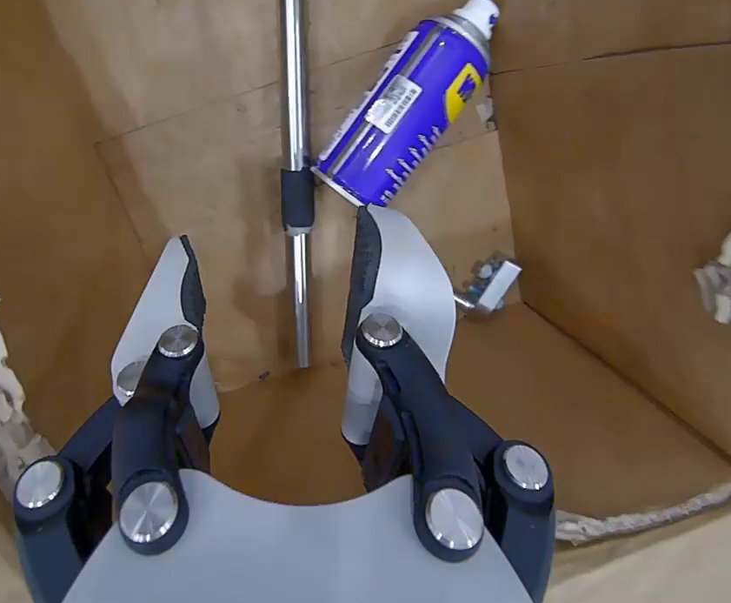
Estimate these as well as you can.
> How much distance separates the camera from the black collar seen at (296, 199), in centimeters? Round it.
22
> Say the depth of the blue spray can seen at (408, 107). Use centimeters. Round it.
19
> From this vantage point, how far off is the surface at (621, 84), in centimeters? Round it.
15
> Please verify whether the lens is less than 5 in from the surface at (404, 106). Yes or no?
No
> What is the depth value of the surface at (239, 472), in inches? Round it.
9
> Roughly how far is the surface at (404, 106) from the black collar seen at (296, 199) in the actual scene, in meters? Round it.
0.07
